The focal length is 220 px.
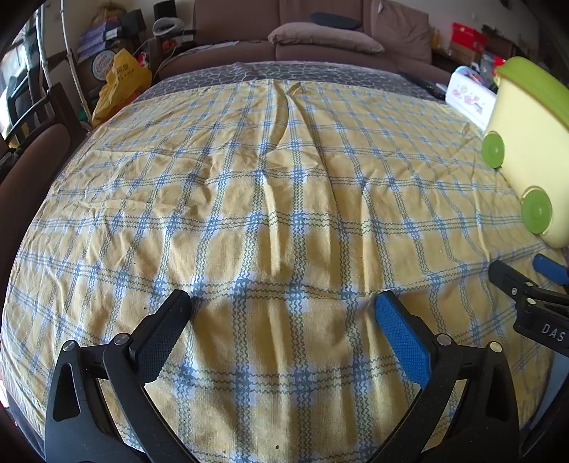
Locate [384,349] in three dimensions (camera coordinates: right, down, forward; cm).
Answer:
(5.0, 5.9, 8.8)

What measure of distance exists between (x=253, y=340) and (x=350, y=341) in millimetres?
45

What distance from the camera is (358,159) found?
18.0cm

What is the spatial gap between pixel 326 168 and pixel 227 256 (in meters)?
0.110

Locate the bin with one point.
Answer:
(530, 150)

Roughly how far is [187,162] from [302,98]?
0.635 feet

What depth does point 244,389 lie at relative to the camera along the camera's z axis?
0.078 metres

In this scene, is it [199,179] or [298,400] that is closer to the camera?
[298,400]

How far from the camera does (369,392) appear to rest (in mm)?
76

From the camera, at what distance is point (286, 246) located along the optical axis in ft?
0.390

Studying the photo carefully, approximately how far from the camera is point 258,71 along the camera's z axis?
39.4 cm

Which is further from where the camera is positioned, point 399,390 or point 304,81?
point 304,81

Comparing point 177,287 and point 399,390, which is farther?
point 177,287

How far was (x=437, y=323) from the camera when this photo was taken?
0.093 metres

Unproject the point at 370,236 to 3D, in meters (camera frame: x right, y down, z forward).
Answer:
(0.055, 0.004, 0.131)

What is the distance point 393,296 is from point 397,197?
0.089m

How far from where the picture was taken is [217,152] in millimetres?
186

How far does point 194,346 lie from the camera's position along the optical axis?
0.089 metres
